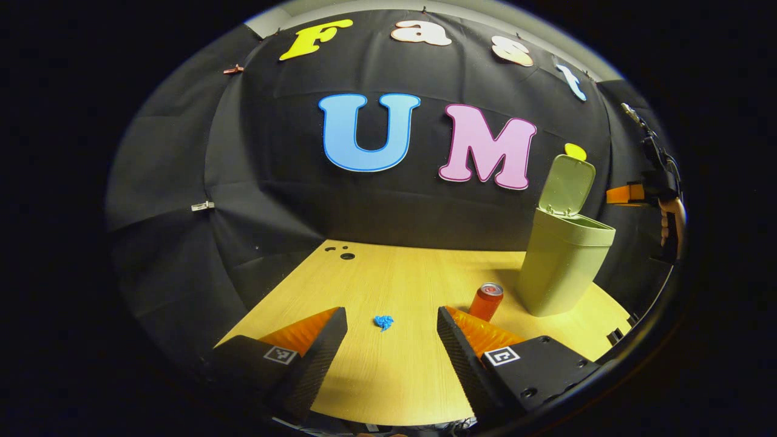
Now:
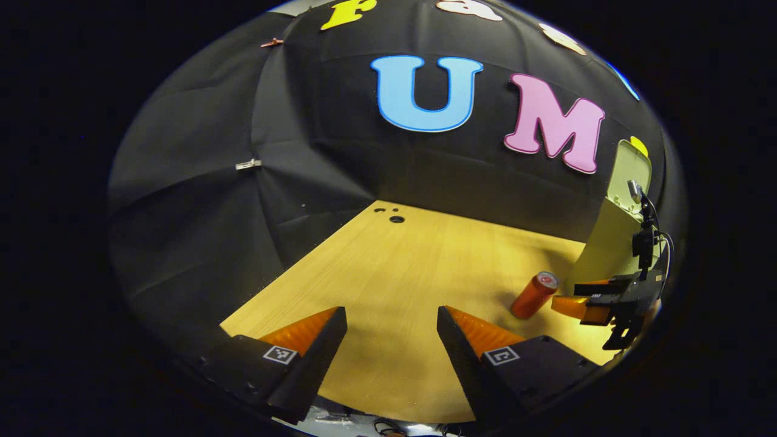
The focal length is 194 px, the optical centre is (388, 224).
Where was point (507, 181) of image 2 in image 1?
[445, 209]
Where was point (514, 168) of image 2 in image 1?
[450, 196]
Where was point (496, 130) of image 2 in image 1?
[431, 163]
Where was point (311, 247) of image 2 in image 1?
[268, 287]
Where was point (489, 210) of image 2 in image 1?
[432, 237]
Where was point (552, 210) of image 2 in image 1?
[492, 228]
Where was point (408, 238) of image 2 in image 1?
[361, 271]
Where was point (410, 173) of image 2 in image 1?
[354, 211]
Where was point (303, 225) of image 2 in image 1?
[258, 266]
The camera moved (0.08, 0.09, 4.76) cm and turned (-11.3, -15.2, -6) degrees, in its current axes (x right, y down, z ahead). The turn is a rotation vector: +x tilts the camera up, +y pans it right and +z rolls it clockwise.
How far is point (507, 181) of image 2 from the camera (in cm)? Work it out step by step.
Same point in image 1: (445, 209)
Lens distortion: too large to triangulate
Estimated depth ≈ 52.3 cm
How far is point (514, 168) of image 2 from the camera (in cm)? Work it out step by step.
Same point in image 1: (450, 196)
Lens distortion: too large to triangulate
Estimated depth ≈ 48.6 cm
